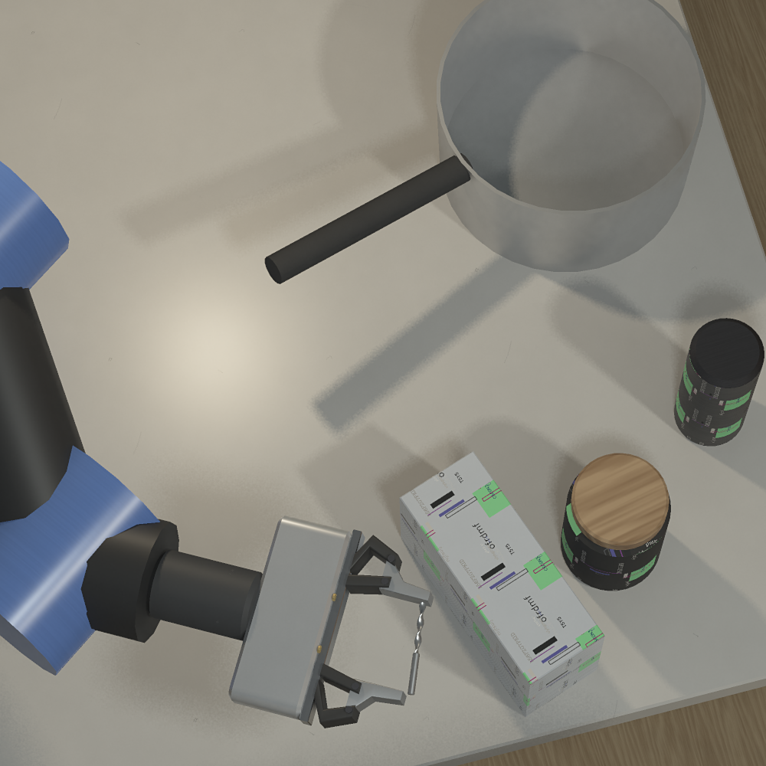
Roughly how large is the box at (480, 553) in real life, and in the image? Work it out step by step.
True size ≈ 18.3 cm
Endpoints: (428, 479), (571, 685)
Size in pixels = √((571 − 428)² + (685 − 479)²) = 251 px
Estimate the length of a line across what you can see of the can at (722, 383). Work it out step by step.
True size ≈ 5.2 cm
Endpoints: (683, 372), (753, 392)
Size in pixels = √((753 − 683)² + (392 − 372)²) = 73 px
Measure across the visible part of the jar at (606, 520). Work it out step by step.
True size ≈ 7.2 cm
Endpoints: (564, 513), (665, 530)
Size in pixels = √((665 − 564)² + (530 − 513)²) = 102 px
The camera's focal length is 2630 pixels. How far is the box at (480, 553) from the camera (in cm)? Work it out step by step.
Depth = focal length × true size ÷ size in pixels = 2630 × 18.3 ÷ 251 = 191.7 cm
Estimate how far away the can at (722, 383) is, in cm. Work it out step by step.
Depth = focal length × true size ÷ size in pixels = 2630 × 5.2 ÷ 73 = 187.3 cm
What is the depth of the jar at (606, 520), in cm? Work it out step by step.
Depth = focal length × true size ÷ size in pixels = 2630 × 7.2 ÷ 102 = 185.6 cm
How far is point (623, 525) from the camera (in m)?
1.833
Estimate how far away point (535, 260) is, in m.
2.007
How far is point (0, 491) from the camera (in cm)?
164.8
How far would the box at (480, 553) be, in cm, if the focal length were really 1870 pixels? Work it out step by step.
Depth = focal length × true size ÷ size in pixels = 1870 × 18.3 ÷ 251 = 136.3 cm
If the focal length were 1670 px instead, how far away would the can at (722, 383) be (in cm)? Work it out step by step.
Depth = focal length × true size ÷ size in pixels = 1670 × 5.2 ÷ 73 = 119.0 cm
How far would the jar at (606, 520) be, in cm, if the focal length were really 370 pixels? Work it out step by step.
Depth = focal length × true size ÷ size in pixels = 370 × 7.2 ÷ 102 = 26.1 cm
